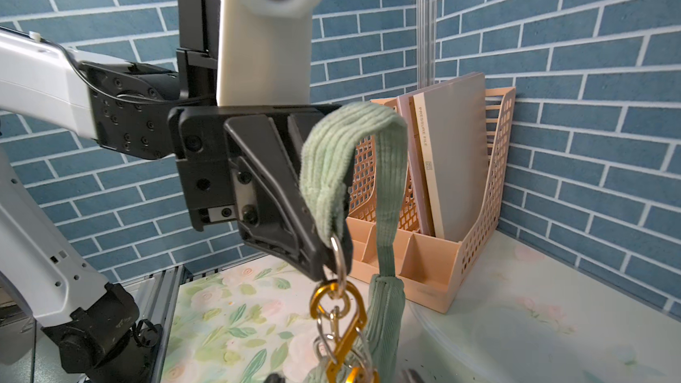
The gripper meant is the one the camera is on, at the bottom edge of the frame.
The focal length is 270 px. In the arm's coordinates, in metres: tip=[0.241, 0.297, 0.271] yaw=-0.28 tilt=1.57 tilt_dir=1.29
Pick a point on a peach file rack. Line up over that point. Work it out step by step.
Peach file rack: at (434, 263)
Where the gripper would land: below the picture
Error right in the picture ≈ 0.145 m
Error up in the picture ≈ 0.335 m
Picture right, in the arm's axes = (cos(yaw), sin(yaw)) = (cos(-0.28), sin(-0.28)) = (0.961, -0.276)
Picture up, in the arm's axes = (-sin(yaw), cos(yaw)) = (0.276, 0.961)
Move = error right * picture right + error up * picture up = 0.145 * (0.961, -0.276) + 0.335 * (0.276, 0.961) = (0.232, 0.282) m
Goal = tip + move = (0.241, 0.297) + (0.232, 0.282) = (0.473, 0.579) m
Distance to move = sqrt(0.232^2 + 0.282^2) = 0.365 m
Lined up already (within 0.02 m)? 0.365 >= 0.02, so no
